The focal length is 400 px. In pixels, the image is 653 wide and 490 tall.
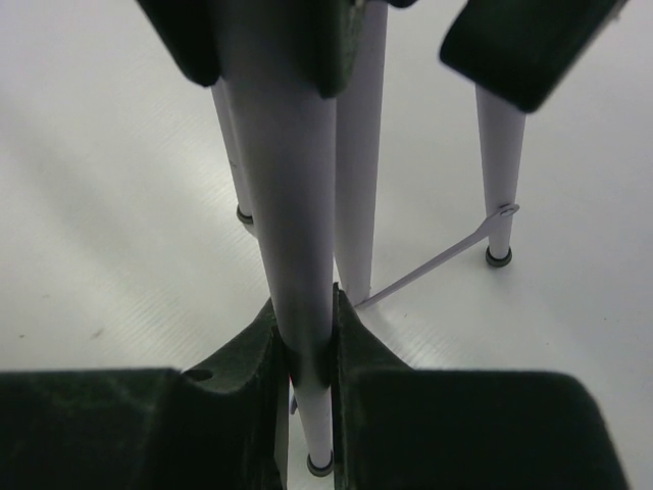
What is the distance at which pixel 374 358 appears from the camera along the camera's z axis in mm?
84

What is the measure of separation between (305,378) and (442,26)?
403 millimetres

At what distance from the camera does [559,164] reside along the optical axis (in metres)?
0.343

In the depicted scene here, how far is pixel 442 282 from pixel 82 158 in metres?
0.354

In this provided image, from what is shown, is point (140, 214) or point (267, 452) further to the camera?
point (140, 214)

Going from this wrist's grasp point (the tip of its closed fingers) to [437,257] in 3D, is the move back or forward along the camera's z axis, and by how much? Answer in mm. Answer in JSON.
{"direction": "forward", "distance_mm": 175}

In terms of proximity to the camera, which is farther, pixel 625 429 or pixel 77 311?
pixel 77 311

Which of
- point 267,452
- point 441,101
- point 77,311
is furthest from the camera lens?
point 441,101

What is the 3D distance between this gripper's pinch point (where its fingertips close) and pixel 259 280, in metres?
0.190

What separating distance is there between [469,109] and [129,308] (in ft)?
1.144

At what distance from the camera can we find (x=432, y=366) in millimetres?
300

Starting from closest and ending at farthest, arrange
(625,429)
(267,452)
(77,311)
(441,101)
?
(267,452), (625,429), (77,311), (441,101)

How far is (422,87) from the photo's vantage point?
0.379 meters

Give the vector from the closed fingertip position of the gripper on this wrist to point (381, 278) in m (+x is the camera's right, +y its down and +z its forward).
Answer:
(0.048, 0.005, 0.175)

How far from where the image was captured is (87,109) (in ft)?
1.316

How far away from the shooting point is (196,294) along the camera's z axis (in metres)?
0.333

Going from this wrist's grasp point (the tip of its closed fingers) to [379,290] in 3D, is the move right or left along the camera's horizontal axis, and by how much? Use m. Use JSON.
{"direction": "right", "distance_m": 0.046}

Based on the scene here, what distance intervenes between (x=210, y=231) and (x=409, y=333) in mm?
188

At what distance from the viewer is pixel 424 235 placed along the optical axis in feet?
1.092

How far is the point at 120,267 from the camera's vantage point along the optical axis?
1.133 feet

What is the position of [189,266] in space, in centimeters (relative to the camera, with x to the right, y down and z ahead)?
(-11.9, 1.7, 34.1)

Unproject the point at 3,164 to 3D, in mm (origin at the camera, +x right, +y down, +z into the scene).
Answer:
(-320, -81, 389)

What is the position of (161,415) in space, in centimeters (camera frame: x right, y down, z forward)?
(-1.5, 1.5, 3.6)

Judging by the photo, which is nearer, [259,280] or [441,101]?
[259,280]

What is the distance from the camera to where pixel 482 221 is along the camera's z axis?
0.333m

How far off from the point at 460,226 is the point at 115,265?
297 mm

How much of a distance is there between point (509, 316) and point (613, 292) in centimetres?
8.3
